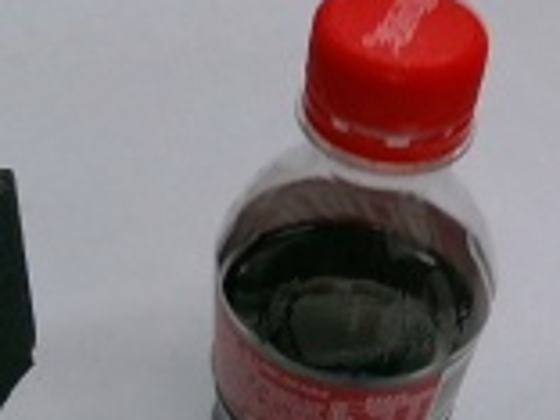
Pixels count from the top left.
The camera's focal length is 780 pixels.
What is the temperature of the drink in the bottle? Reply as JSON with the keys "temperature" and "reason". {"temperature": null, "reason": "The photo can't show how warm or cold the drink is."}
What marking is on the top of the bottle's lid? Pale, blurry script-like lettering
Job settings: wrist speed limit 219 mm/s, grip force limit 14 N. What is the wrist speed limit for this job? 219 mm/s
When you look at this picture and think about how far things are from the camera, which would you say is nearer, the spot at (206, 256) or the bottle @ (353, 281)? bottle @ (353, 281)
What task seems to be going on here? The robot or gripper may be approaching the bottle to pick it up, though one photo can't confirm it.
